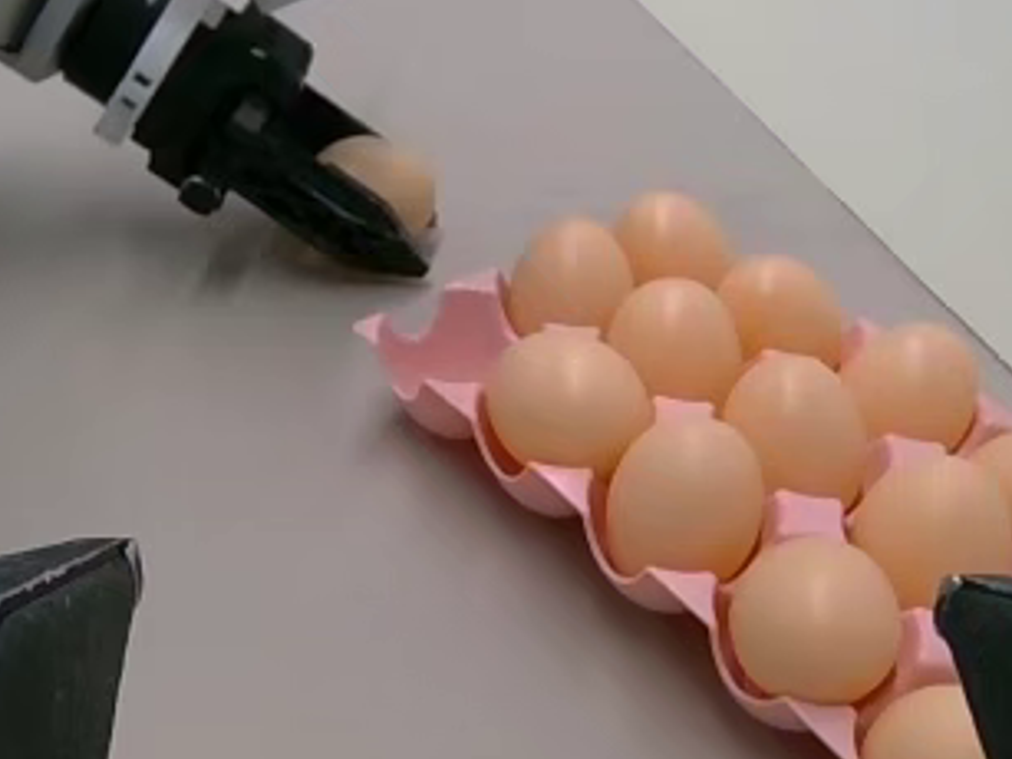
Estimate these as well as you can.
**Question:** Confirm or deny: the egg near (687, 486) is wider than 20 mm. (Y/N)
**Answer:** Y.

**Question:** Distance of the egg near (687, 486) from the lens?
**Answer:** Around 321 mm.

